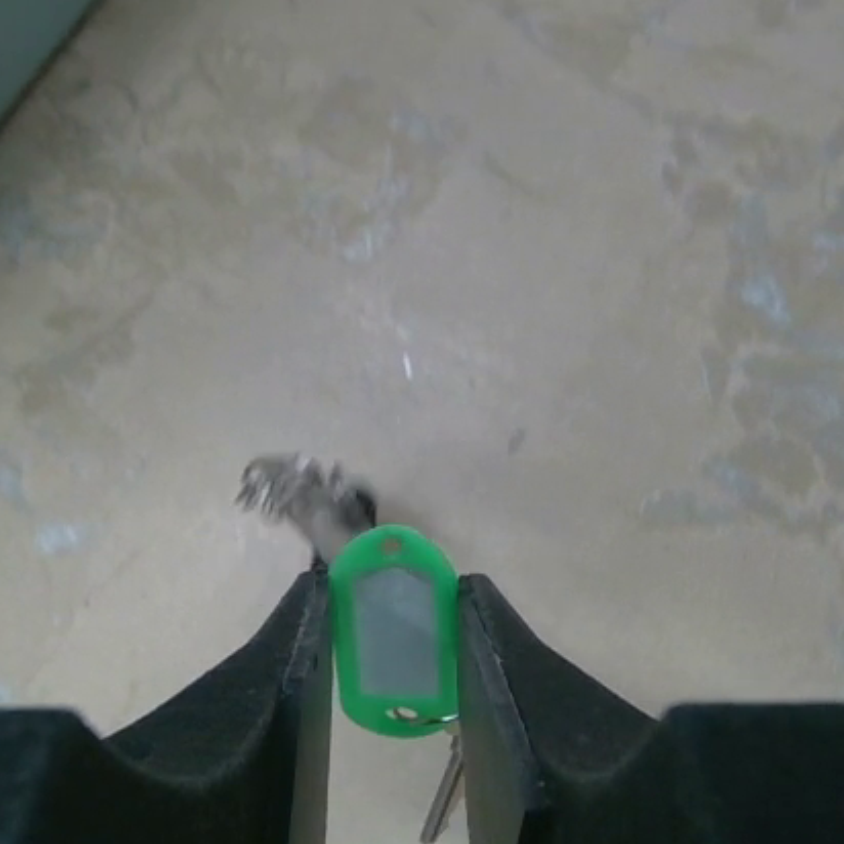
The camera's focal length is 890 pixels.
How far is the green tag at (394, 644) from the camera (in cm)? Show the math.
True size ~ 3.6 cm
Endpoints: (394, 525), (394, 736)
Size in pixels = 736 - 525 = 211 px
Depth = focal length * true size / size in pixels = 890 * 3.6 / 211 = 15.2 cm
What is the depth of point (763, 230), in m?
0.346
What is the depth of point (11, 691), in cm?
35.3
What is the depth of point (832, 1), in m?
0.366
